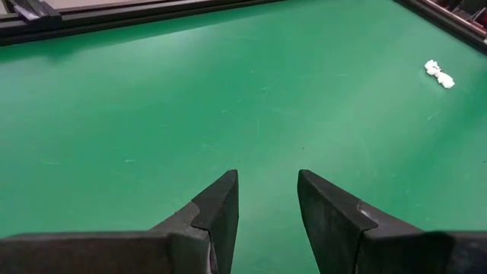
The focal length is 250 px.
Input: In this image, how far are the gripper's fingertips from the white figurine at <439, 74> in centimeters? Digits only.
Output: 44
